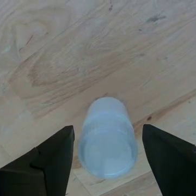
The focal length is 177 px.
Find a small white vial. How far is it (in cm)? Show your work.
Location: (107, 139)
Opposite edges: (80, 137), (135, 137)
Size in the image = 135 − 80 = 55 px
True size ≈ 3.2 cm
Distance from the camera = focal length × true size ÷ size in the image = 177 × 3.2 ÷ 55 = 10.3 cm
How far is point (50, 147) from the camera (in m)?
0.075
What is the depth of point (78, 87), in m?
0.155
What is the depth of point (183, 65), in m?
0.139
